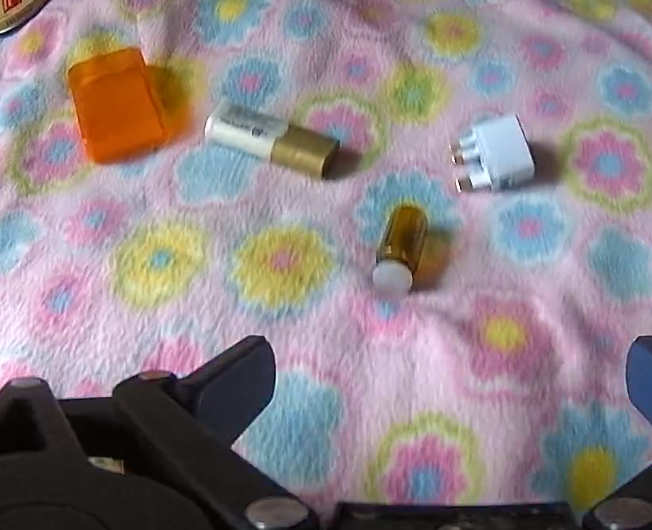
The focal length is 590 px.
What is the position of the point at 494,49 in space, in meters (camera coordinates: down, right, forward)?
(-0.158, 0.121, 0.403)

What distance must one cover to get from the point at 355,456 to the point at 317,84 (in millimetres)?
256

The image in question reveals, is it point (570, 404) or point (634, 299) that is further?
point (634, 299)

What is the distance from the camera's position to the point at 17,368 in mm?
264

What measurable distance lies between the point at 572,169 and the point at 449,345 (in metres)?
0.161

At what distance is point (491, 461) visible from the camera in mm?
225

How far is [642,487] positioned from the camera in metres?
0.058

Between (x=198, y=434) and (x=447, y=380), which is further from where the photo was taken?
(x=447, y=380)

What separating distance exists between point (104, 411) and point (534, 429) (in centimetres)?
19.0

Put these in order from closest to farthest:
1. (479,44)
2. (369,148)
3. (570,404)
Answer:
(570,404), (369,148), (479,44)

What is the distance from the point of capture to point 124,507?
0.200 ft

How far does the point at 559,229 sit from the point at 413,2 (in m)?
0.241

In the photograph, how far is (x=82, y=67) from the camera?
0.374m

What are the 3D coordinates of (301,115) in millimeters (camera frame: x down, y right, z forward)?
(-98, -18, 384)

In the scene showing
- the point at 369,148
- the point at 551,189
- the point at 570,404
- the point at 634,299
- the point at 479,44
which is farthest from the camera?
the point at 479,44

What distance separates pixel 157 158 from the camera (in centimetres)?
35.7

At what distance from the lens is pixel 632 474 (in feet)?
0.724

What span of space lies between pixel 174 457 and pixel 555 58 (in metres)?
0.409

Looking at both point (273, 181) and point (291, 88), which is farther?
point (291, 88)

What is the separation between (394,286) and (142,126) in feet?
0.649

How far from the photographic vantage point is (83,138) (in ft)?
1.177

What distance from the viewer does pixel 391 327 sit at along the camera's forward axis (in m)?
0.269

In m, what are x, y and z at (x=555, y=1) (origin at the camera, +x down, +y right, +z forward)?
(-0.222, 0.188, 0.437)
